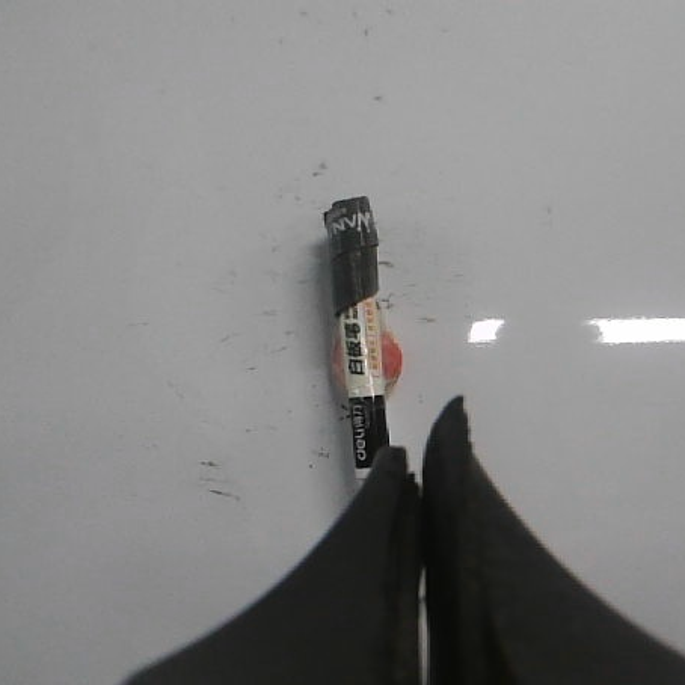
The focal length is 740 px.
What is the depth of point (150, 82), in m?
0.337
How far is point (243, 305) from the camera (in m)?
0.333
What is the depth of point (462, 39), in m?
0.338
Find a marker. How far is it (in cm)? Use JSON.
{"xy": [352, 230], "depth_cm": 29.3}
